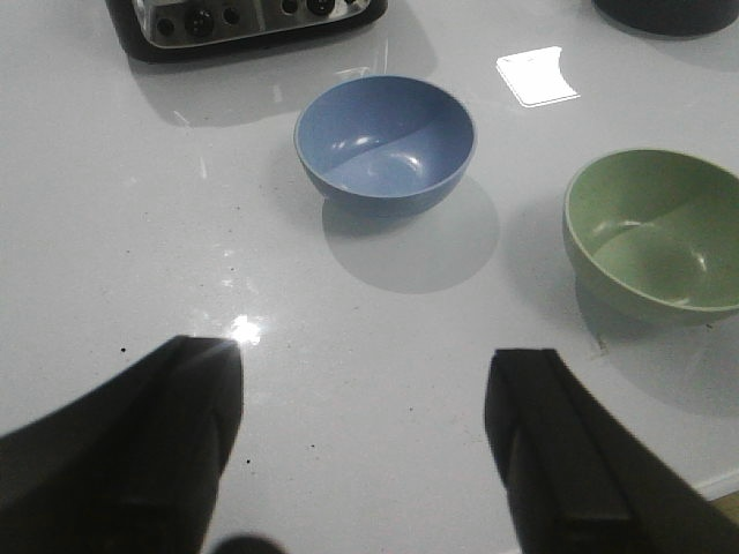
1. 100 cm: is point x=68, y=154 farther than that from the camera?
no
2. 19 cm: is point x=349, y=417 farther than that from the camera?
yes
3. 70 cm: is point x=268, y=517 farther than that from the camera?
no
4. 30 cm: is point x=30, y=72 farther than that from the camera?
yes
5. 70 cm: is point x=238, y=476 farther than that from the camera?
no
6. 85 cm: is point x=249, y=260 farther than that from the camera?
no
